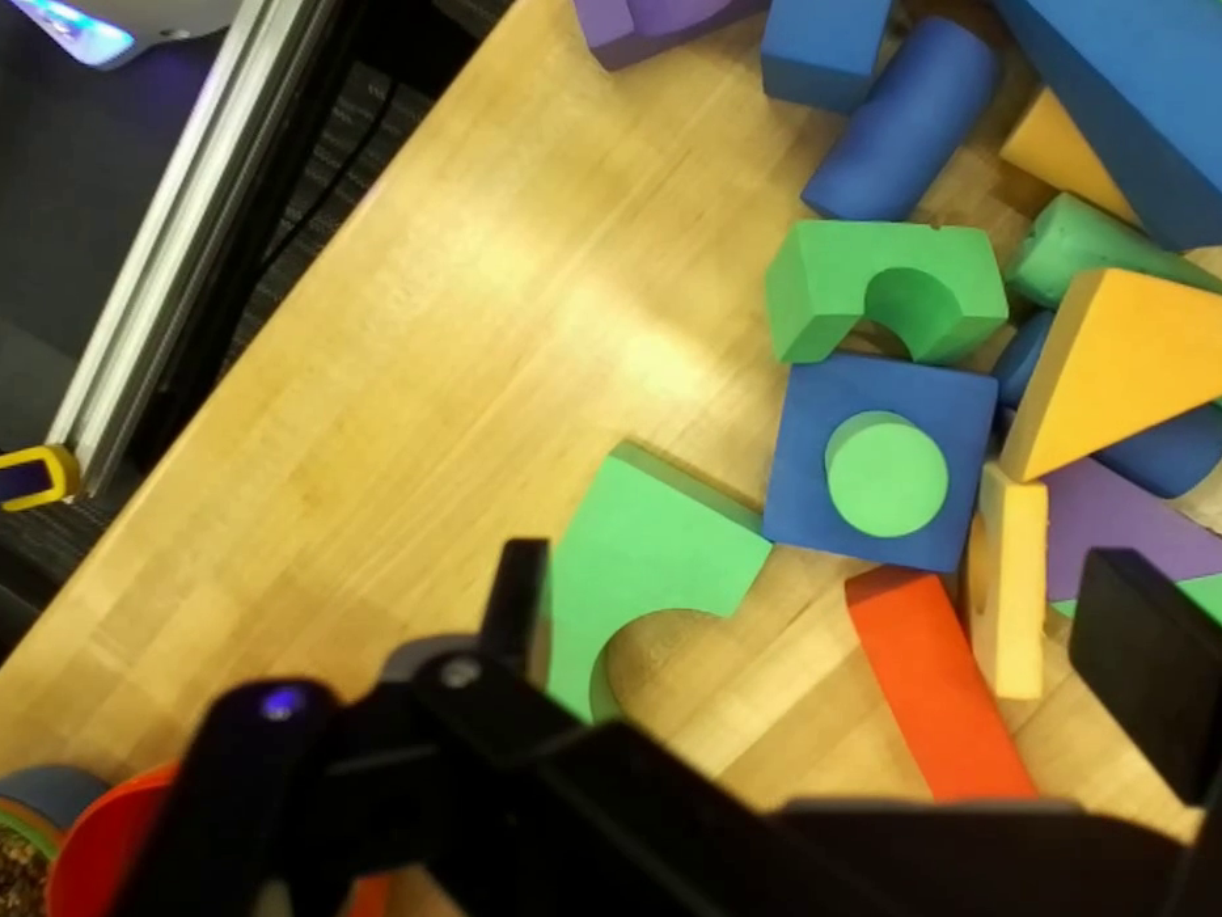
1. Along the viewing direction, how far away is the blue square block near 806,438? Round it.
37 cm from the camera.
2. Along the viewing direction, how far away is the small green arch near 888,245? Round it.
34 cm from the camera.
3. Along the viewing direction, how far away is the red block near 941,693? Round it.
38 cm from the camera.
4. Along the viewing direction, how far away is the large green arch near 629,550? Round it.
38 cm from the camera.
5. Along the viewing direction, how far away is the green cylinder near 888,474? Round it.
32 cm from the camera.
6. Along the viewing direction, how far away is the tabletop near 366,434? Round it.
43 cm from the camera.
